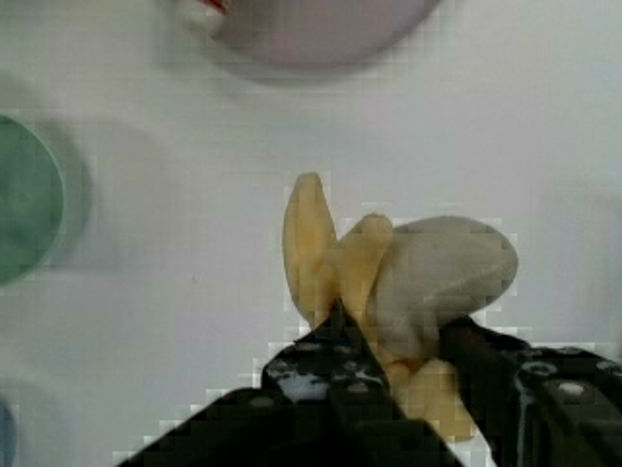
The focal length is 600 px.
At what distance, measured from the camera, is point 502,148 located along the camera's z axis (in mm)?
467

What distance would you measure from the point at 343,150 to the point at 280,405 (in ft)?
1.209

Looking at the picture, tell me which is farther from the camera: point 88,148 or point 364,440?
point 88,148

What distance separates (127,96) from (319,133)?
15.2 centimetres

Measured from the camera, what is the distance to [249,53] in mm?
453

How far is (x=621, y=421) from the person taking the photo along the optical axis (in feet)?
0.323

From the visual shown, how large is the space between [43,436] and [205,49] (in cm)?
32.4

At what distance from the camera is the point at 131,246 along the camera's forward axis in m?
0.461

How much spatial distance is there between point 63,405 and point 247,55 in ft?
0.999

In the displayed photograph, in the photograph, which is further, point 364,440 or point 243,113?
point 243,113

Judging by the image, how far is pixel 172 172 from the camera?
0.464m

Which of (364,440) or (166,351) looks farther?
(166,351)

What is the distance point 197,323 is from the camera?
1.514 feet

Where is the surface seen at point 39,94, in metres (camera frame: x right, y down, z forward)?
(-0.210, -0.108, 0.457)

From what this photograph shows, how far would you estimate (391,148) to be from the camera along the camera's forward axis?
0.465m

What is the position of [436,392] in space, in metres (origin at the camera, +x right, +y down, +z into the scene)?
(0.033, 0.042, 0.161)

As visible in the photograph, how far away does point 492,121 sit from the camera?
1.526 feet

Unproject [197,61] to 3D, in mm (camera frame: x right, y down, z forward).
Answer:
(-87, -132, 457)

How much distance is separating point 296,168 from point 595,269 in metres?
0.239

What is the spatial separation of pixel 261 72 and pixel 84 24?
0.142 m

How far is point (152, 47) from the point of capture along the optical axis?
45.7 cm
